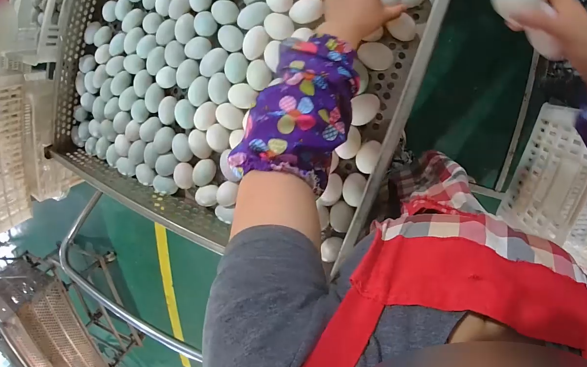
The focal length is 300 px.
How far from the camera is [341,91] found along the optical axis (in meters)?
0.34

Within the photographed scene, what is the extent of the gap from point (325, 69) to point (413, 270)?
229 mm

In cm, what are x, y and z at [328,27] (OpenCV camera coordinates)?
(4.0, -20.2, 34.9)

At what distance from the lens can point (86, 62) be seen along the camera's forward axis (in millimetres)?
592

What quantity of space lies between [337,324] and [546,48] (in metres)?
0.31

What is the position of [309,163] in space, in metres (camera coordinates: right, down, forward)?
(0.018, -0.022, 0.327)

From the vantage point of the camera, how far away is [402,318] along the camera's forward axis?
0.607 ft

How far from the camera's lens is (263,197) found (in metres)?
0.28

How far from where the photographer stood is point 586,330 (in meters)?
0.12

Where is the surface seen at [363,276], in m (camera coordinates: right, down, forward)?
(0.050, 0.068, 0.208)

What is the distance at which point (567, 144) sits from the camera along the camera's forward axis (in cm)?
37.6

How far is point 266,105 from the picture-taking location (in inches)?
12.84

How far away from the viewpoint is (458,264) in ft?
0.68

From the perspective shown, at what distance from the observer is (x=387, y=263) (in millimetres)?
222

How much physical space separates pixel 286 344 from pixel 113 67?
2.280ft
